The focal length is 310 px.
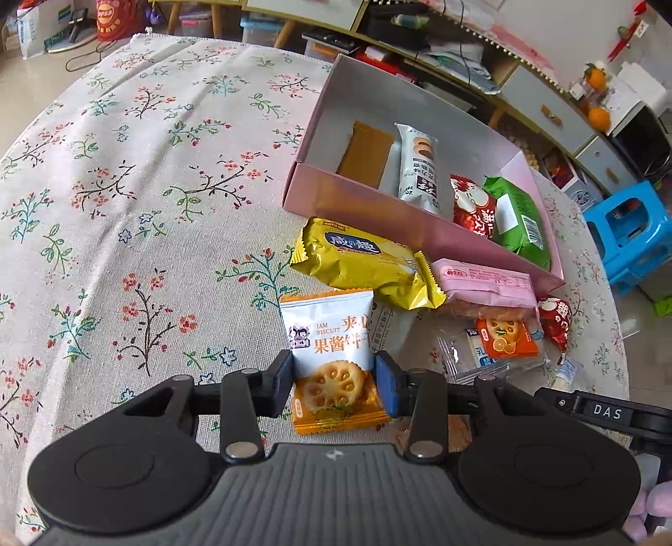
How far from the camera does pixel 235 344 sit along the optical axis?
0.16 m

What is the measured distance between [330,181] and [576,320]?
32.0 centimetres

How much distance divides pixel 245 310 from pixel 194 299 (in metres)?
0.03

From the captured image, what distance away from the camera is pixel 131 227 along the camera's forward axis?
167mm

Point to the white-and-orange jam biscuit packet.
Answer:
(332, 340)

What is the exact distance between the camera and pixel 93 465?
1.66 inches

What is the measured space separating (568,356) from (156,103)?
473mm

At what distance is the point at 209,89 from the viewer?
24.1 cm

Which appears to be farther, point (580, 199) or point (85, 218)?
point (580, 199)

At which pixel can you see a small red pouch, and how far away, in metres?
(470,206), 0.231 metres

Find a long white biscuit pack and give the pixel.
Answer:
(418, 166)

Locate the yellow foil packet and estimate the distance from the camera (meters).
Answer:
[357,262], 0.162 meters

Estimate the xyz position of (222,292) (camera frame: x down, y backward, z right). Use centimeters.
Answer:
(0.4, -17.2, -6.4)

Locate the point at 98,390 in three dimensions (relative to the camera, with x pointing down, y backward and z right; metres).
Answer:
(0.056, -0.125, -0.125)

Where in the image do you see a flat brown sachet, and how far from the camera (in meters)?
(365,153), 0.240 meters

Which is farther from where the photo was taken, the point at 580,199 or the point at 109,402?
the point at 580,199

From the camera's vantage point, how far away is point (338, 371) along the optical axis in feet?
0.42

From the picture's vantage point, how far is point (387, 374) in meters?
0.11

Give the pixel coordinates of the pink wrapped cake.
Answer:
(483, 281)

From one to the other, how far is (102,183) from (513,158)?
432 mm

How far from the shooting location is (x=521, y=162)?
310 millimetres

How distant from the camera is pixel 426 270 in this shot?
0.617ft

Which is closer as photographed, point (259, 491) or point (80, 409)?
point (259, 491)
